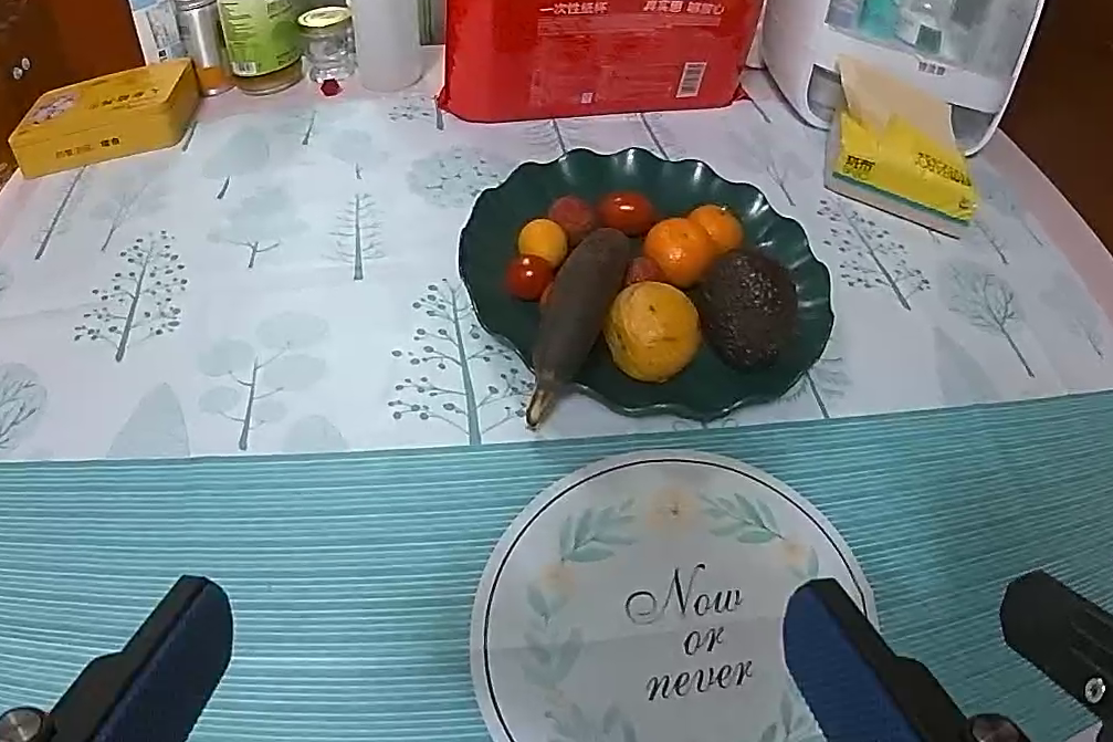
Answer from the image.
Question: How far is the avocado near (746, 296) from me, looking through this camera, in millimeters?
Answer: 357 millimeters

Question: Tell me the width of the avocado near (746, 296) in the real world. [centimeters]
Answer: 6.2 centimeters

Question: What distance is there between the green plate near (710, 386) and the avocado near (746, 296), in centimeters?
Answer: 5.5 centimeters

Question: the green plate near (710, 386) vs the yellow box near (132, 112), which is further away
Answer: the yellow box

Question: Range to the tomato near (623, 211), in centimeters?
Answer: 43.8 centimeters

